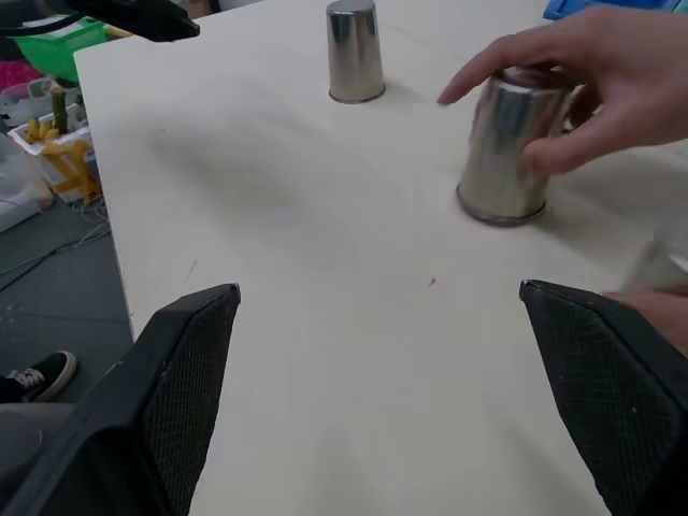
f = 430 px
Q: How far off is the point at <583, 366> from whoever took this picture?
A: Estimated at 7.9 centimeters.
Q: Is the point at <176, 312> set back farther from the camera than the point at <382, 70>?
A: No
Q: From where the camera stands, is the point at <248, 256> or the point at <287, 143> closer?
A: The point at <248, 256> is closest.
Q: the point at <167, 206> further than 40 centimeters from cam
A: No
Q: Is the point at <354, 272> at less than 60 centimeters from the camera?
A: Yes
